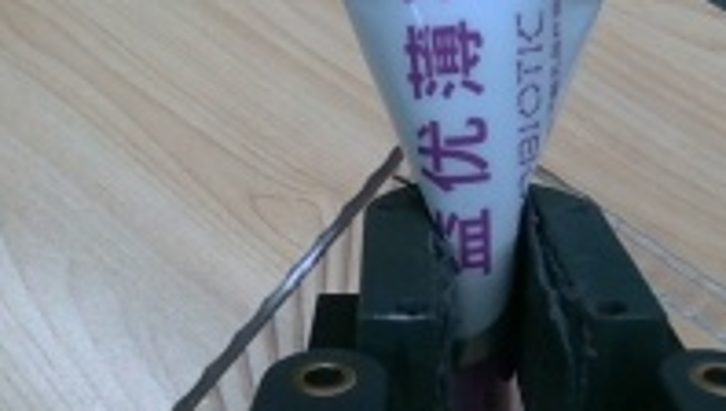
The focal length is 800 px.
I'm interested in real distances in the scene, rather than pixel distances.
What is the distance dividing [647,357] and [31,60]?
24.9 centimetres

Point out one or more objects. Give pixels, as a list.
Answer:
- white tube (474, 20)

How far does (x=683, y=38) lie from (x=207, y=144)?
187 millimetres

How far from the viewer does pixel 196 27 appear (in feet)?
0.935

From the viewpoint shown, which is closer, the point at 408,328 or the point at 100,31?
the point at 408,328

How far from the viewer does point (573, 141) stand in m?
0.274

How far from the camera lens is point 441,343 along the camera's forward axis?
7.9 centimetres

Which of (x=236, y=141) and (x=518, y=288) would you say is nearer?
(x=518, y=288)

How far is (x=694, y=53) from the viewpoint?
0.301 meters

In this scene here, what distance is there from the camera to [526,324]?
90mm

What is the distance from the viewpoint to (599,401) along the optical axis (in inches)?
2.93

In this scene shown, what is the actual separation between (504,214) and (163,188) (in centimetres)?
18.2

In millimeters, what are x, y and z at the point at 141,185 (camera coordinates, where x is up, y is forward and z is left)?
(6, 250, 68)

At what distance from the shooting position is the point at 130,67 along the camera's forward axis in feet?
0.896

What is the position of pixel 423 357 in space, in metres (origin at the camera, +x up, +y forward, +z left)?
(-0.014, 0.076, -0.006)

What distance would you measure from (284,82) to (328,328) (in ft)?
0.654

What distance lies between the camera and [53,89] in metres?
0.266

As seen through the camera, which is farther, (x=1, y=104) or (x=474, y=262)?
(x=1, y=104)
